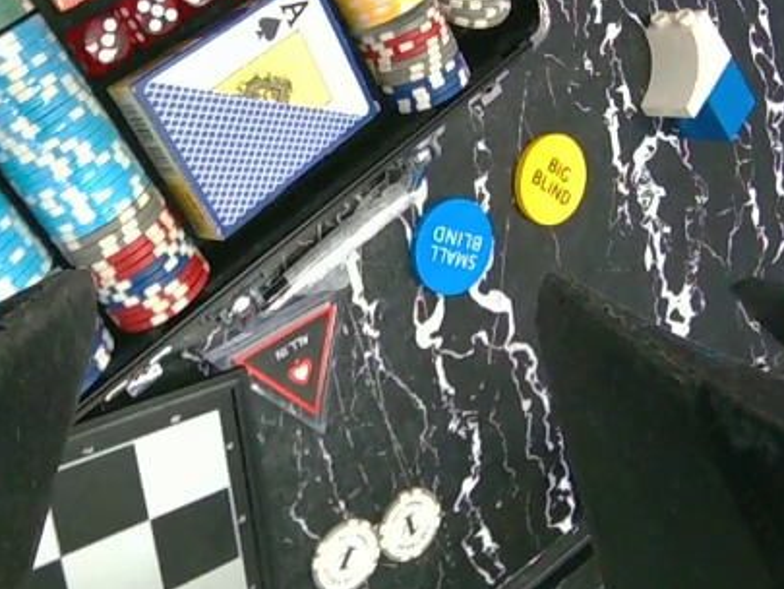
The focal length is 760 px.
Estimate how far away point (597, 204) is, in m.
0.446
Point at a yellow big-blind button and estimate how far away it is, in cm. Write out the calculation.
Position in the image: (552, 175)
Endpoints: (550, 134), (550, 225)
Span in the image = 225 - 134 = 91 px
Real span ≈ 5.0 cm
Depth = focal length × real span / span in the image = 760 × 5.0 / 91 = 41.8 cm
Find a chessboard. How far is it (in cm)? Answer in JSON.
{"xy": [148, 566], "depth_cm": 30.7}
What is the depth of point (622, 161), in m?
0.453
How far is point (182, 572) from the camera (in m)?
0.315
